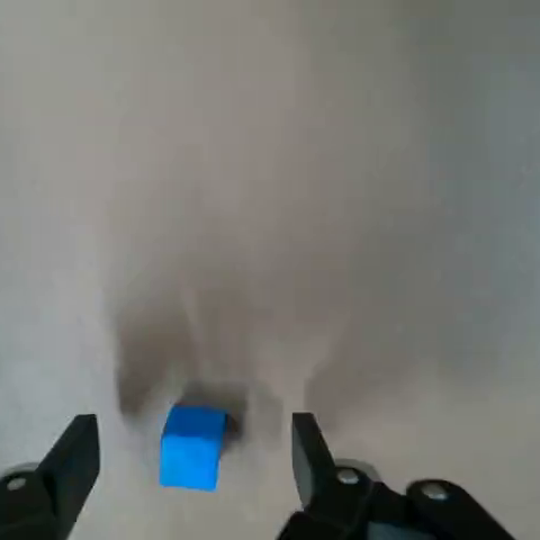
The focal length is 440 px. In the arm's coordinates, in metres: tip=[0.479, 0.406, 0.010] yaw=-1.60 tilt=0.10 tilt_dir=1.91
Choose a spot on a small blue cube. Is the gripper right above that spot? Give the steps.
Small blue cube: pixel (192, 448)
Where the gripper would land: (198, 424)
Error right in the picture ~ 0.001 m
Error up in the picture ~ 0.003 m
Picture right, in the arm's axes = (cos(yaw), sin(yaw)) = (cos(-1.60), sin(-1.60)) = (-0.029, -1.000)
Picture up, in the arm's axes = (-sin(yaw), cos(yaw)) = (1.000, -0.029)
Move = error right * picture right + error up * picture up = 0.001 * (-0.029, -1.000) + 0.003 * (1.000, -0.029) = (0.003, -0.001) m
Goal = tip + move = (0.479, 0.406) + (0.003, -0.001) = (0.482, 0.405) m
Length of the move = sqrt(0.003**2 + (-0.001)**2) = 0.003 m
Lined up (within 0.02 m)? 0.003 < 0.02, so yes
